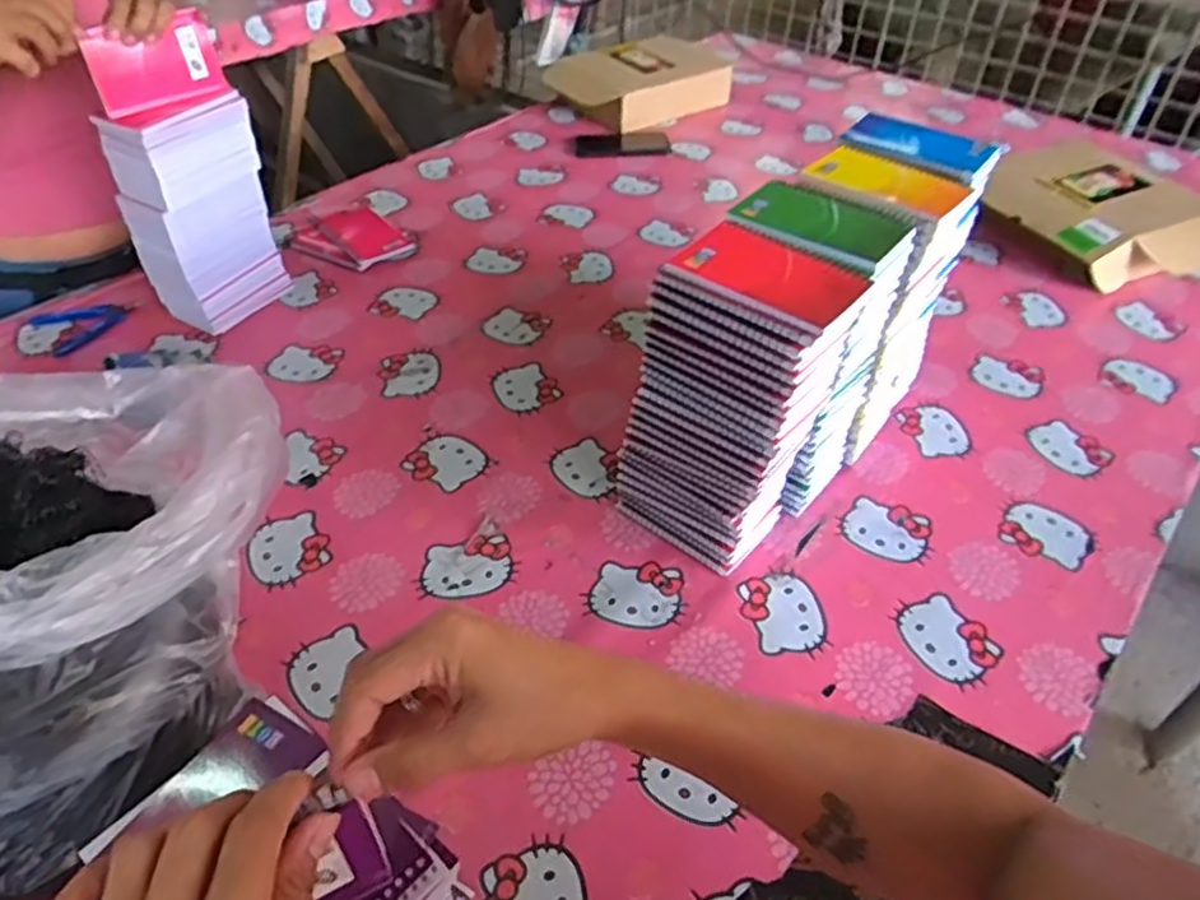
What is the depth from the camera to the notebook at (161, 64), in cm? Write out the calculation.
Edge pixels: (90, 77), (213, 42)
Actual size parallel to the image plane ≈ 13.8 cm
Size in the image = √((213 - 90)² + (77 - 42)²) = 128 px
Focal length ≈ 800 px
Distance from the camera = focal length · actual size / size in the image = 800 · 13.8 / 128 = 86.2 cm
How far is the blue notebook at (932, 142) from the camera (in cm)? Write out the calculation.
Edge pixels: (850, 127), (994, 165)
Actual size parallel to the image plane ≈ 13.9 cm
Size in the image = √((994 - 850)² + (165 - 127)²) = 149 px
Distance from the camera = focal length · actual size / size in the image = 800 · 13.9 / 149 = 74.6 cm
